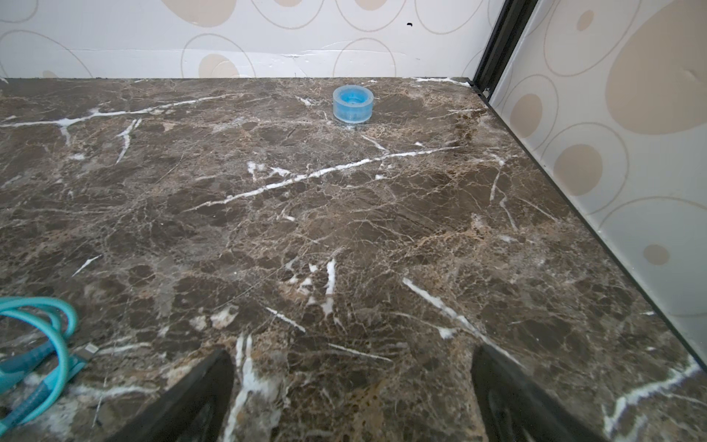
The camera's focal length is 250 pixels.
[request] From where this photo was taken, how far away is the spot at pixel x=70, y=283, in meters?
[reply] About 0.166 meters.
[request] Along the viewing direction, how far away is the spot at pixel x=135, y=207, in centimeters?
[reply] About 20.5 centimeters.
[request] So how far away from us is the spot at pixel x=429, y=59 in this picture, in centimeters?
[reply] About 39.7 centimeters.
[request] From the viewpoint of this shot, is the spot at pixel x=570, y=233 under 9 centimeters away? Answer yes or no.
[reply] No.
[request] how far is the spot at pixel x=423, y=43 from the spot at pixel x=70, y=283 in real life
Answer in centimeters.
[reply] About 46.9 centimeters.
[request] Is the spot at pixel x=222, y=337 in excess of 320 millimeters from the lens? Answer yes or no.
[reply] No.
